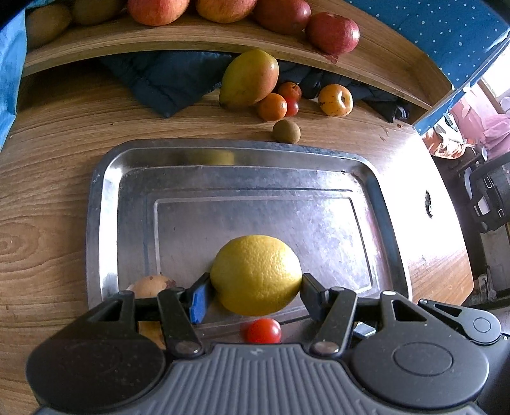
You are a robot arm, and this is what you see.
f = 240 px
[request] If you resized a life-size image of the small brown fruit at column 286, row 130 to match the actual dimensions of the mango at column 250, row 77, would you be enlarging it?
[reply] yes
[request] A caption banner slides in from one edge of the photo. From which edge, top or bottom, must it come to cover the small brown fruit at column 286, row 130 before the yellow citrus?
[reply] top
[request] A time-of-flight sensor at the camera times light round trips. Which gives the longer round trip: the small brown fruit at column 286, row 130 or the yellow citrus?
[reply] the small brown fruit
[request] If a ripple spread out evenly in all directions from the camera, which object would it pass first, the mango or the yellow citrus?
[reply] the yellow citrus
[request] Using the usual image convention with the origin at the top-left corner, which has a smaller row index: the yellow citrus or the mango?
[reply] the mango
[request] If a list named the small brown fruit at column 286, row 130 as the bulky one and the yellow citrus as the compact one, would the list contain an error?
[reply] yes
